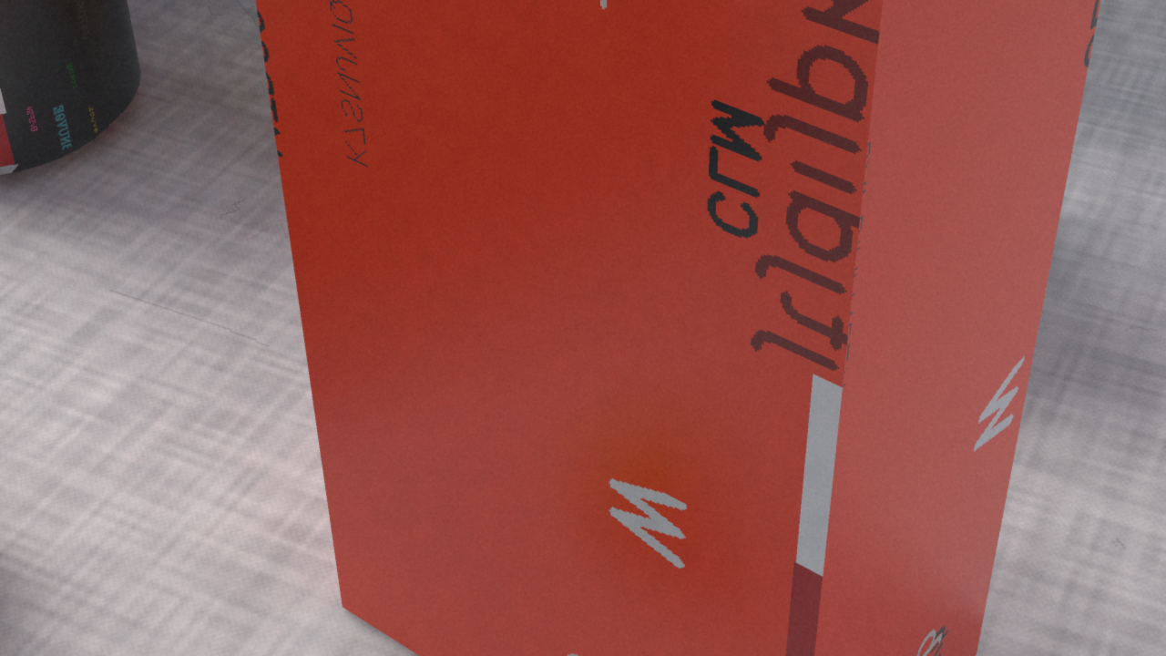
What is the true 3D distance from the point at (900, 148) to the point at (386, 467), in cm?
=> 12.7
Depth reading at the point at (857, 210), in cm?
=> 20.8
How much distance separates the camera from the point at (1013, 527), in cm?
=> 35.8
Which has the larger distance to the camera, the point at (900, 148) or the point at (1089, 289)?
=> point at (1089, 289)
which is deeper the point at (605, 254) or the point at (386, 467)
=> point at (386, 467)
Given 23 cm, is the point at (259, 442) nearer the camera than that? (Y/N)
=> N
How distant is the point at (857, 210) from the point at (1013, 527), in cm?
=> 16.8
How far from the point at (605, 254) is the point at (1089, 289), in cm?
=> 21.1
